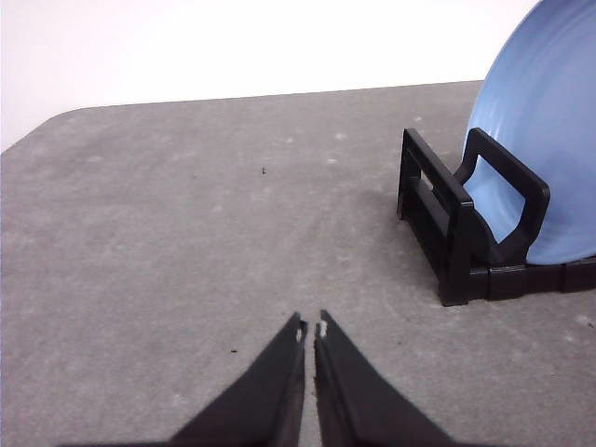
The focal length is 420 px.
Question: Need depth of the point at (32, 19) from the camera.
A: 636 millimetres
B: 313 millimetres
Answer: A

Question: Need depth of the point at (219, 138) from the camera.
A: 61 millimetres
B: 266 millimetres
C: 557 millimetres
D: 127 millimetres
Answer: C

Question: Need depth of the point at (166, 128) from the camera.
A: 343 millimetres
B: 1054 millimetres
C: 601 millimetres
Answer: C

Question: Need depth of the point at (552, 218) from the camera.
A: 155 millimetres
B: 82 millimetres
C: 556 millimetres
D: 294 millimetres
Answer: D

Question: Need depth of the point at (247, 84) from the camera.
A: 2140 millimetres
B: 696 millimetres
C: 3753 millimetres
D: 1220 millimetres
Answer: B

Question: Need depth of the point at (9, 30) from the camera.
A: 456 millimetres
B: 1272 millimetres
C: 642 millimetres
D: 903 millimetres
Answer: C

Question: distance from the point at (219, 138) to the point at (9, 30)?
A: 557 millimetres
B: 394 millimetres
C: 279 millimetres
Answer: B

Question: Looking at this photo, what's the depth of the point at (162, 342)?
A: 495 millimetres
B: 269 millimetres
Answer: B

